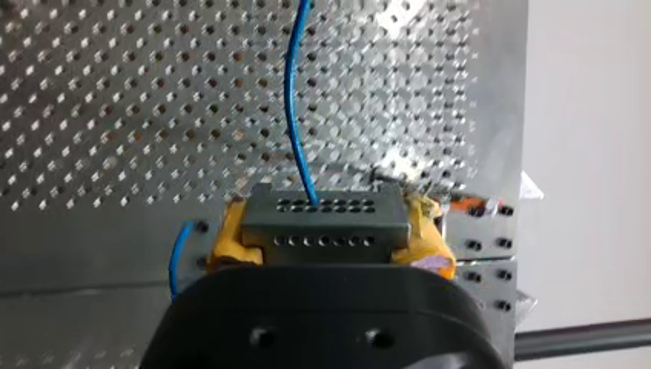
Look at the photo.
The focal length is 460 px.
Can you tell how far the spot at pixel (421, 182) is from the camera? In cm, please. 41.2 cm.
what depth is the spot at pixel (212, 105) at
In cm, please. 37.5 cm.
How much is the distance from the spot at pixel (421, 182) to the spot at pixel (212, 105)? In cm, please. 19.2 cm.
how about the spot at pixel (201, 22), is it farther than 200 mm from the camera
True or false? True.
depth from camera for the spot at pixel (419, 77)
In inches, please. 15.7 in.
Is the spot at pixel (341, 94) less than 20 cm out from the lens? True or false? False.
